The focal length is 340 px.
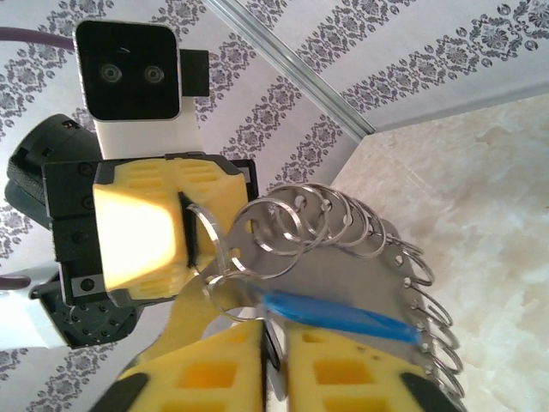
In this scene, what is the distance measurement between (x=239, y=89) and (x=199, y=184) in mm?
678

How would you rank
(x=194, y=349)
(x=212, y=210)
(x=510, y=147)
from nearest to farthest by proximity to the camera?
(x=194, y=349) < (x=212, y=210) < (x=510, y=147)

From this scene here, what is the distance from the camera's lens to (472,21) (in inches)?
16.34

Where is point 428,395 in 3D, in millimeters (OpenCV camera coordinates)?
(26, 32, 57)

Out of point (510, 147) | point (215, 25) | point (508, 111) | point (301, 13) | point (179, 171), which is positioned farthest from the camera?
point (215, 25)

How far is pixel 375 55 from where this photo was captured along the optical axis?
0.579 m

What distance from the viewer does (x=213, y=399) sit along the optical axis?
0.058 metres

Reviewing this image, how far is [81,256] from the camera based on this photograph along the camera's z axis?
156 mm

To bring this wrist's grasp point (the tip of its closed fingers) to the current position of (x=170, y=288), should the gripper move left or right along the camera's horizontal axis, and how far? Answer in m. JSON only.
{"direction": "left", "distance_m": 0.037}

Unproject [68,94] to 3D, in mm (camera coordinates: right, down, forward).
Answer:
(-404, -224, 653)

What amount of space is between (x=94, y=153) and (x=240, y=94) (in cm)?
56.6

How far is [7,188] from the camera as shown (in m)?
0.222

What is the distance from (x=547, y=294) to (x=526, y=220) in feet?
0.264

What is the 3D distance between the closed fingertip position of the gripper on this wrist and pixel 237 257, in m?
0.026

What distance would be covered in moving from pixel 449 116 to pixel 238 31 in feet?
1.551

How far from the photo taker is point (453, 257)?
0.350m

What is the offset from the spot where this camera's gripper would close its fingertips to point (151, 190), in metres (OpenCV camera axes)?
(-0.039, -0.041, 0.012)

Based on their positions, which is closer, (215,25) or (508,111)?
(508,111)

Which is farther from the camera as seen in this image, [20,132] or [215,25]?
[215,25]

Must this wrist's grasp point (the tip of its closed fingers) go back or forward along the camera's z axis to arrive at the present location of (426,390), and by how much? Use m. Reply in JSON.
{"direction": "back", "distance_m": 0.035}

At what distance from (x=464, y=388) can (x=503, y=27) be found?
15.73 inches

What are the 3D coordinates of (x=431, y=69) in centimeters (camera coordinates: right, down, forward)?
(24.6, -21.8, 52.3)

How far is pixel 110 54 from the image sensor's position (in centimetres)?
14.6

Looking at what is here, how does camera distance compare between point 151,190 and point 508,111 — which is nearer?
point 151,190

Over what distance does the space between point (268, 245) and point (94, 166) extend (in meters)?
0.097

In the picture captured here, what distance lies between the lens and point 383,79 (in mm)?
621

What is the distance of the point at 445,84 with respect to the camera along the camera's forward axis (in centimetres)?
53.0
